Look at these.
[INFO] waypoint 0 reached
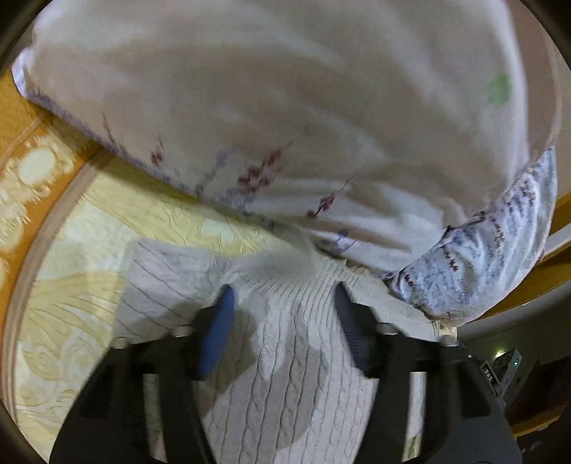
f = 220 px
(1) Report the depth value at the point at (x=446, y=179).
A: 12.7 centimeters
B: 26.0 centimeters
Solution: A
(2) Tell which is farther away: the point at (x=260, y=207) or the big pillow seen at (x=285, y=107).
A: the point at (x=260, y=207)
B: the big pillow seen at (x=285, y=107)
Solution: A
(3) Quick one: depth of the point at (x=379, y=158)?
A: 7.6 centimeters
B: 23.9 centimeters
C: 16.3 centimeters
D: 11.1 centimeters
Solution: D
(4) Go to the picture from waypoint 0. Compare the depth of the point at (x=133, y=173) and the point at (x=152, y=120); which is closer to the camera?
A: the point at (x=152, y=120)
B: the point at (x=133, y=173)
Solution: A
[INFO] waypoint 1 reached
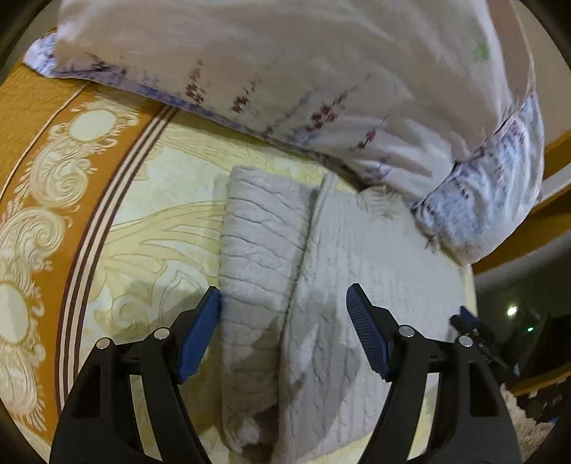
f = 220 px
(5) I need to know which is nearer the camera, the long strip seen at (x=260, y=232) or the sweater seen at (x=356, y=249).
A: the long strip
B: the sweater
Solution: A
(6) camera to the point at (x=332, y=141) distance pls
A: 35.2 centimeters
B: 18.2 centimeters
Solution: B
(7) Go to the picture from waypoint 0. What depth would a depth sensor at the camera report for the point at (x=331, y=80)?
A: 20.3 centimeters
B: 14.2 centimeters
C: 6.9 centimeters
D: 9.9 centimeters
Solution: C
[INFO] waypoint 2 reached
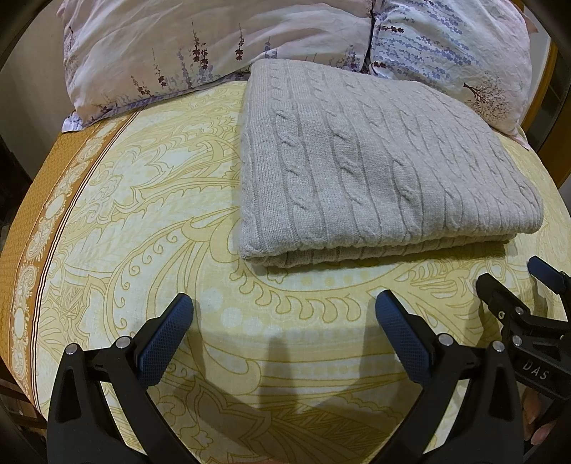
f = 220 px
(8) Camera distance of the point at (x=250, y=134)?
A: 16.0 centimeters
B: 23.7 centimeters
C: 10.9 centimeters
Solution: C
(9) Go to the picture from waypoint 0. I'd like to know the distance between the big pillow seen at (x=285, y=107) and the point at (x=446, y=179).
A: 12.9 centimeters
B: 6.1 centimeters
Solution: A
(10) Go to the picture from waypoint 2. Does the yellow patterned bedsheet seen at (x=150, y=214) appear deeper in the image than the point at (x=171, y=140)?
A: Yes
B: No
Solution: B
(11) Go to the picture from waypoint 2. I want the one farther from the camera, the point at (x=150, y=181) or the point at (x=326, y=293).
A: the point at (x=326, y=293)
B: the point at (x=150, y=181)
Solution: B
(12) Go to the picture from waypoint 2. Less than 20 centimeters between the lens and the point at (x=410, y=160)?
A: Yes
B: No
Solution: A
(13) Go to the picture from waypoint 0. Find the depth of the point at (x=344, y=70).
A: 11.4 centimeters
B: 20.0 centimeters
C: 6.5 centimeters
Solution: C
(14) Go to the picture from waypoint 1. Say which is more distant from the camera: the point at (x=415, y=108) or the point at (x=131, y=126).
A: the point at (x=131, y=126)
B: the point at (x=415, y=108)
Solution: B
